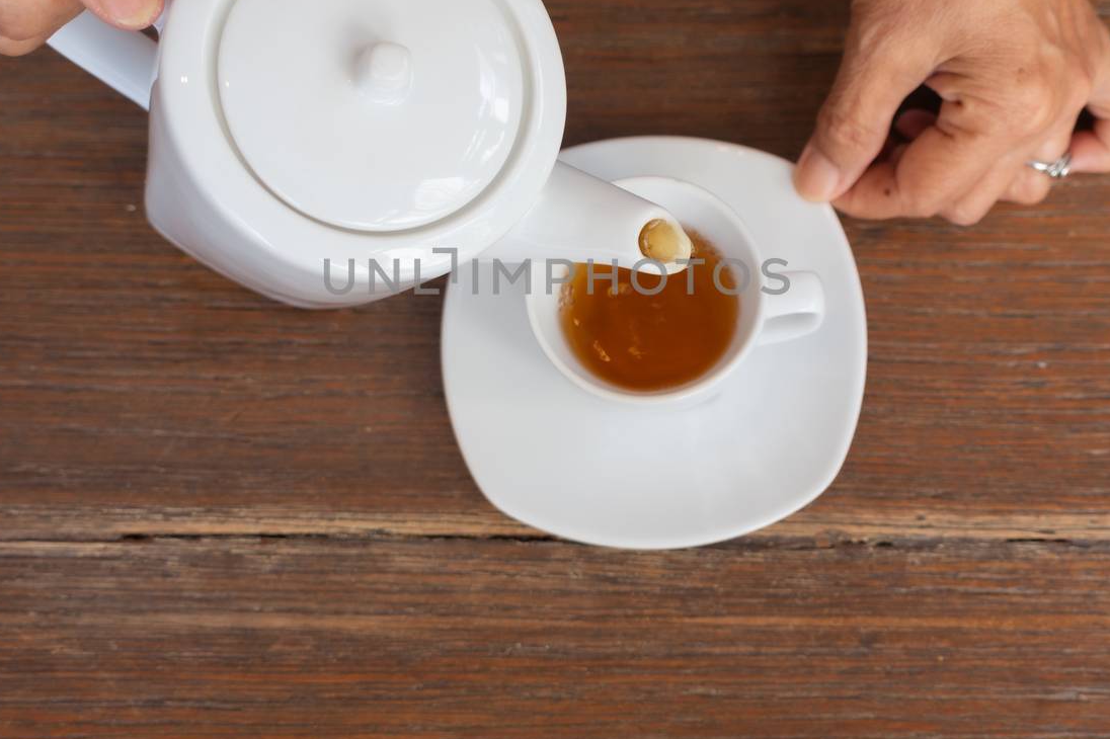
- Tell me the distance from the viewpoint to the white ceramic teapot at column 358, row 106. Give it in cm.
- The white ceramic teapot at column 358, row 106 sits 37.1 cm from the camera.
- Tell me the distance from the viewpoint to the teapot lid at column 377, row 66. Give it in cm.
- The teapot lid at column 377, row 66 sits 36.2 cm from the camera.
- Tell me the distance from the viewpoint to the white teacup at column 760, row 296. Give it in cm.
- The white teacup at column 760, row 296 sits 45.8 cm from the camera.
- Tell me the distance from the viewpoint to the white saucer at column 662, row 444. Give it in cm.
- The white saucer at column 662, row 444 sits 48.3 cm from the camera.
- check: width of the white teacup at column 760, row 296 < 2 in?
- No
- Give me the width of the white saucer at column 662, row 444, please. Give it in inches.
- Width-wise, the white saucer at column 662, row 444 comes in at 5.6 in.
